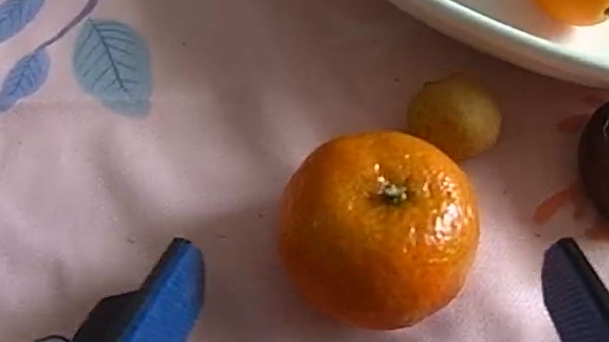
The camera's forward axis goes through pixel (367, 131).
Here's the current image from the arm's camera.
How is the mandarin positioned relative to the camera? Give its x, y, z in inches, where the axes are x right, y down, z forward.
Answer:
(0.1, 1.0, 4.1)
